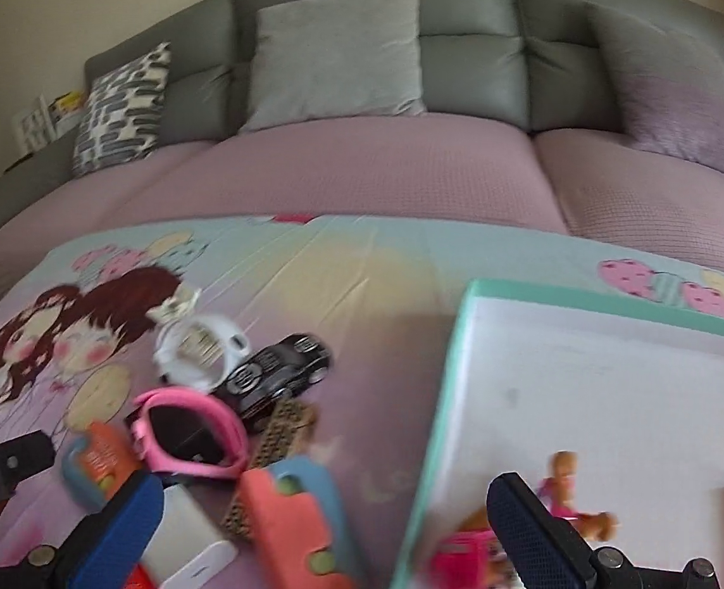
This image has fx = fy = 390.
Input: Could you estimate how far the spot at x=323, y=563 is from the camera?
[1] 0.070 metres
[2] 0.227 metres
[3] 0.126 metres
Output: [3]
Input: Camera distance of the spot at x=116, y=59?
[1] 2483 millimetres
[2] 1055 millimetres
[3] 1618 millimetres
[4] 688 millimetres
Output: [2]
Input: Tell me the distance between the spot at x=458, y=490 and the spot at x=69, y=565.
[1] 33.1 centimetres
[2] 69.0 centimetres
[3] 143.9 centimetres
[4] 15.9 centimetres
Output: [4]
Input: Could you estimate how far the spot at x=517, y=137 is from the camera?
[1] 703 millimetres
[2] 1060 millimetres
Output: [1]
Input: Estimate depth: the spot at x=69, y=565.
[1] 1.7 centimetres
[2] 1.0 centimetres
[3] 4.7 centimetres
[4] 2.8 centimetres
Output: [3]
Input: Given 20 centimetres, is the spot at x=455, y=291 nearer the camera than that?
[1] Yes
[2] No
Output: [2]
